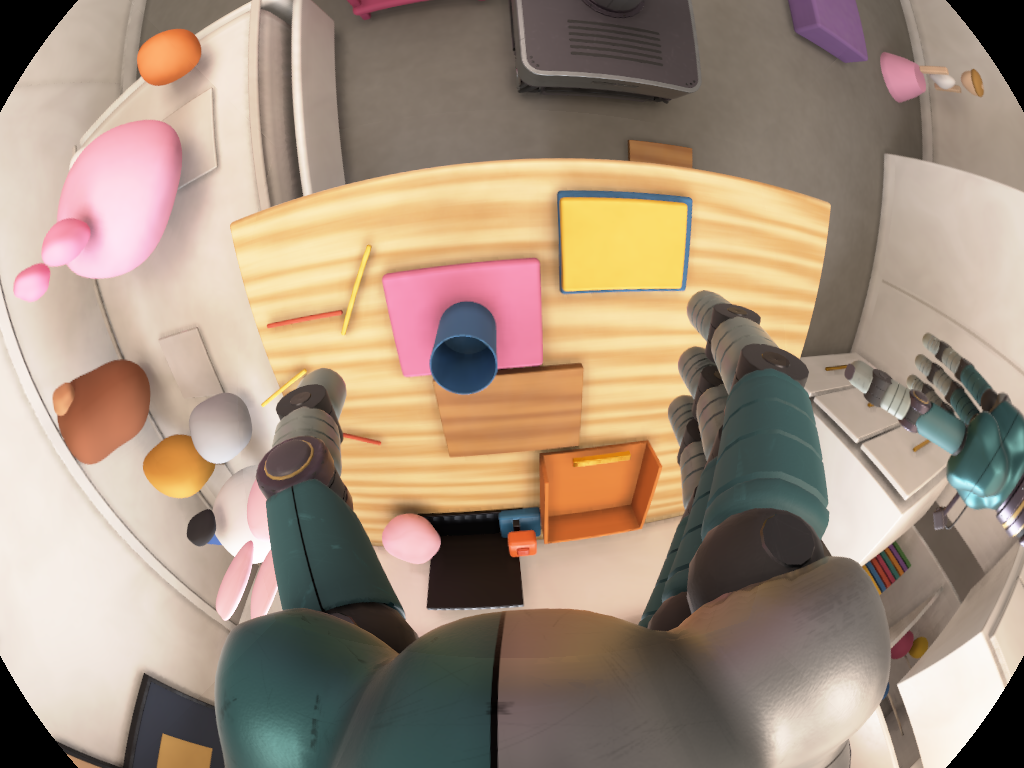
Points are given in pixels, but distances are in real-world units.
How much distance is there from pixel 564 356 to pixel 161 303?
122.0cm

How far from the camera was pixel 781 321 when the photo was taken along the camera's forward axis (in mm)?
581

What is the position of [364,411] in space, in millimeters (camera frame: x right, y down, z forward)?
(-284, 53, 630)

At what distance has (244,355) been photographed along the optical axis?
814 millimetres

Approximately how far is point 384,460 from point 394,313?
13.47 inches

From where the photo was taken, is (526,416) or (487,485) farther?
(487,485)

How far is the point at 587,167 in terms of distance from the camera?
0.433 m

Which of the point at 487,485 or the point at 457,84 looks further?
the point at 457,84

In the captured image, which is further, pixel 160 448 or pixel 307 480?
pixel 160 448

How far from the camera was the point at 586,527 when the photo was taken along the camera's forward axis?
0.770 m

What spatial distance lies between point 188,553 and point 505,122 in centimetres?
234.4

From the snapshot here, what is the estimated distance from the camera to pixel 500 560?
76.4cm

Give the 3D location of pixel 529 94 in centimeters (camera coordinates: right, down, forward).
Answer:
(5.8, -96.0, 87.9)

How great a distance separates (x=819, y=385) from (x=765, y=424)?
1.775 meters

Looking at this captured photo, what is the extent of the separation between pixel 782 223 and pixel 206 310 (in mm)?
1425

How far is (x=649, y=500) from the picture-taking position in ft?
2.274

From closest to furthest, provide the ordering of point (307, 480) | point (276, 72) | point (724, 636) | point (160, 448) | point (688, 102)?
point (724, 636)
point (307, 480)
point (276, 72)
point (160, 448)
point (688, 102)

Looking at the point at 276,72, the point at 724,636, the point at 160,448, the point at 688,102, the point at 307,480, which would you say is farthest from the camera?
the point at 688,102

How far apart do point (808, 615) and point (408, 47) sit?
1.417m

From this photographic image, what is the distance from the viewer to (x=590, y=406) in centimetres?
65.7

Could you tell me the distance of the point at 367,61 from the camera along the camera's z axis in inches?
29.63

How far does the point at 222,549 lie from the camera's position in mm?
1318

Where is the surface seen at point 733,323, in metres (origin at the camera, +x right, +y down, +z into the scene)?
(0.099, -0.027, 0.133)
